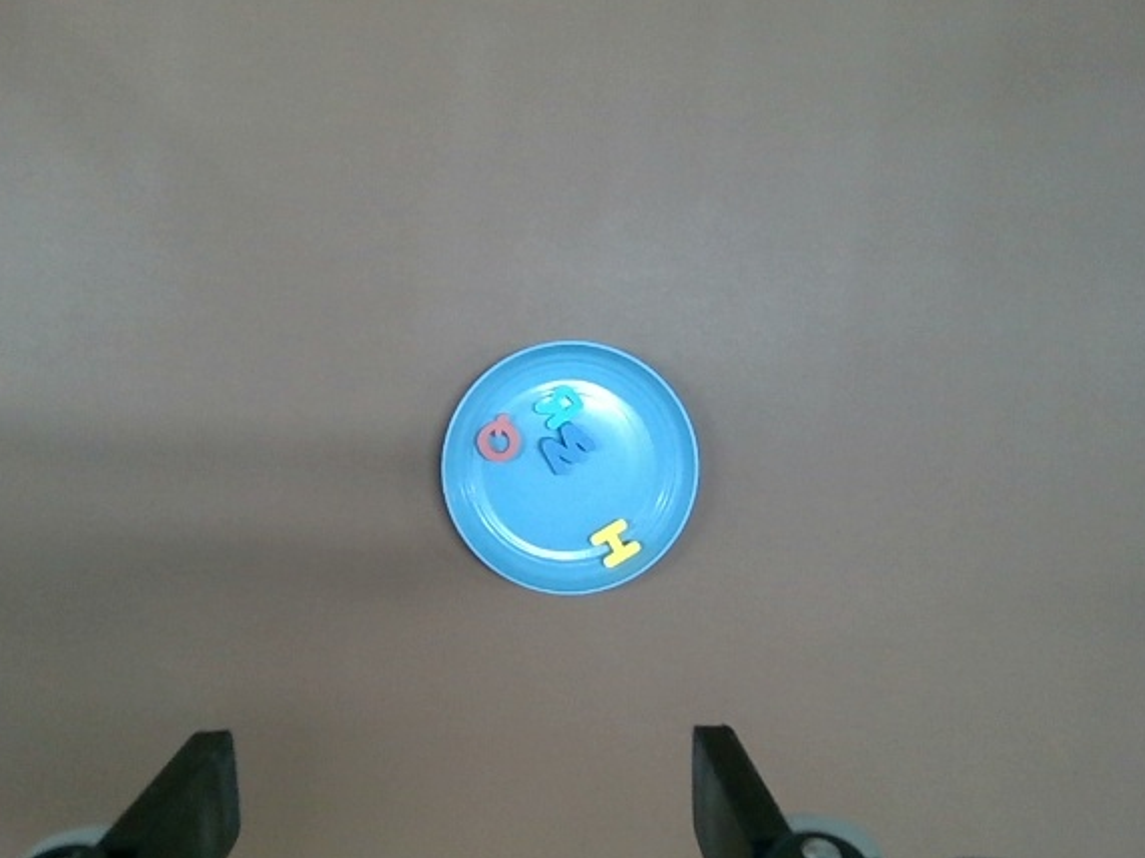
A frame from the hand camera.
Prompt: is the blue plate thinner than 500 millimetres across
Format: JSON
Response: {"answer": true}

